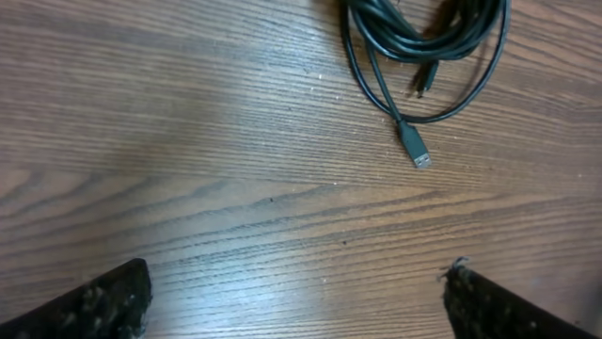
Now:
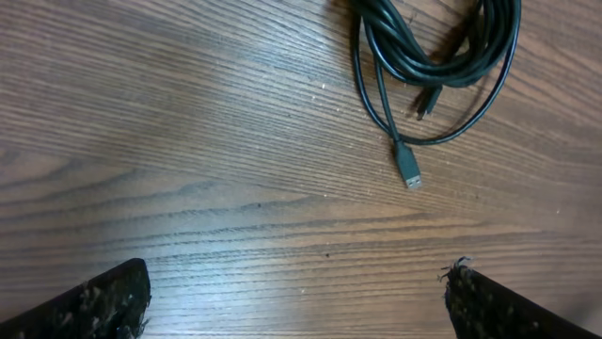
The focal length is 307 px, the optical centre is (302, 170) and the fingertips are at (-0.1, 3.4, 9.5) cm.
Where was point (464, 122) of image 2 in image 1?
[466, 95]
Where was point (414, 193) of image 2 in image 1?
[424, 172]
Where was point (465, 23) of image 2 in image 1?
out of view
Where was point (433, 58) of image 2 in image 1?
[426, 35]
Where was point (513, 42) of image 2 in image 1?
[505, 8]
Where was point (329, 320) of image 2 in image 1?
[354, 307]
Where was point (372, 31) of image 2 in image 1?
[360, 15]
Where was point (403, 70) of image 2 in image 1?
[396, 49]
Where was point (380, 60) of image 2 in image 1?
[371, 43]
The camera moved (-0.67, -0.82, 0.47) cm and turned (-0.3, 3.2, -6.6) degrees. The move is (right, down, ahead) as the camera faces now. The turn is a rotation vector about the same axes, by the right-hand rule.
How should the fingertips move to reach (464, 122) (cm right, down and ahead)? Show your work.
In image 1: (466, 95)
Lens distortion: small, but the parallax is too slight for a reliable depth
Depth by eye ≈ 25.2 cm
Right of the camera = (x - centre x) * depth / focal length = (464 - 302) * 25.2 / 307 = 13.3 cm
Down from the camera = (y - centre y) * depth / focal length = (122 - 170) * 25.2 / 307 = -3.9 cm
Offset = (right, down, depth) - fingertips = (13.3, -3.9, 25.2) - (-0.1, 3.4, 9.5) = (13.4, -7.3, 15.7) cm
Between the fingers? no
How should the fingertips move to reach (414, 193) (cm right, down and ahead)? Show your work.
In image 1: (424, 172)
Lens distortion: small
Corrected for the turn = (424, 172) rotated by (0.3, -3.2, 6.6) degrees = (404, 183)
Parallax in x = 404 - 414 = -10 px
Pixels from centre = 404 - 302 = 102 px
Depth = (focal length * move right - pixels from centre * move ahead) / parallax = (307 * (-0.67) - 102 * 0.47) / (-10) = (-205.69 - 47.94) / (-10) = -253.63 / (-10) = 25.4 cm
Right of the camera = (x - centre x) * depth / focal length = (414 - 302) * 25.4 / 307 = 9.3 cm
Down from the camera = (y - centre y) * depth / focal length = (193 - 170) * 25.4 / 307 = 1.9 cm
Offset = (right, down, depth) - fingertips = (9.3, 1.9, 25.4) - (-0.1, 3.4, 9.5) = (9.4, -1.5, 15.9) cm
Between the fingers? no
